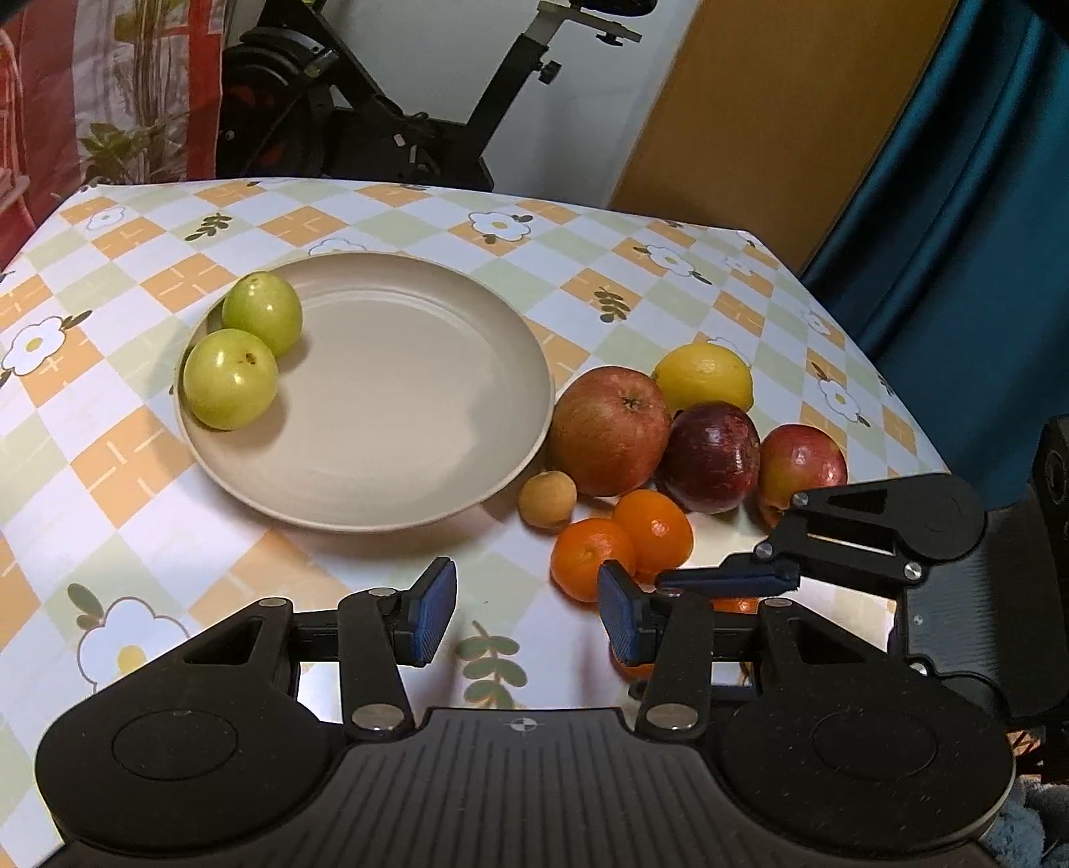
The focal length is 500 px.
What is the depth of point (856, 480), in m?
0.34
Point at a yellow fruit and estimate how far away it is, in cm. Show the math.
Position in the image: (547, 495)
Endpoints: (518, 500), (576, 500)
Size in pixels = 576 − 518 = 58 px
Physical size ≈ 2.6 cm
Depth = focal length × physical size / size in pixels = 500 × 2.6 / 58 = 22.4 cm
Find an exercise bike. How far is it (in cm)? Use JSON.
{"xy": [284, 125], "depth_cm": 84.5}
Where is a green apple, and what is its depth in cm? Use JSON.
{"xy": [232, 372], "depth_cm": 18.8}
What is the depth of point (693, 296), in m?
0.43
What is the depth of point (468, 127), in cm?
85.4
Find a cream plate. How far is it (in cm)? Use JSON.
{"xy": [413, 402], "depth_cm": 25.5}
